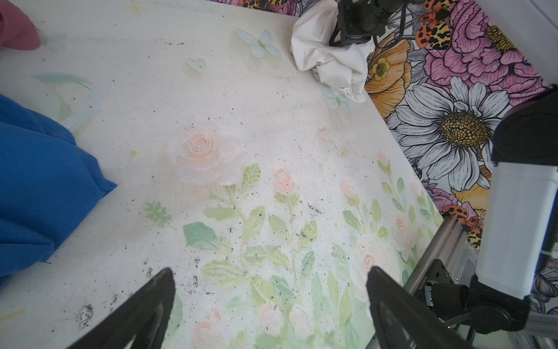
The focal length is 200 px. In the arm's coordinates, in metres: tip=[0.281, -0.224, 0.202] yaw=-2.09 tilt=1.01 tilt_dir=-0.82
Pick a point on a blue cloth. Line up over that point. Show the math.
Blue cloth: at (55, 184)
Spot straight below the gripper: (205, 279)
Error right in the picture ≈ -0.161 m
Error up in the picture ≈ 0.080 m
Picture right, in the arm's axes = (cos(yaw), sin(yaw)) = (cos(-2.09), sin(-2.09)) = (-0.496, -0.868)
Picture up, in the arm's axes = (-sin(yaw), cos(yaw)) = (0.868, -0.496)
Move = error right × picture right + error up × picture up = -0.161 × (-0.496, -0.868) + 0.080 × (0.868, -0.496) = (0.149, 0.100) m
New position = tip + move = (0.281, -0.224) + (0.149, 0.100) = (0.430, -0.124) m
Length of the move = √(0.149² + 0.100²) = 0.179 m
Already lined up (within 0.02 m)? 0.179 ≥ 0.02, so no
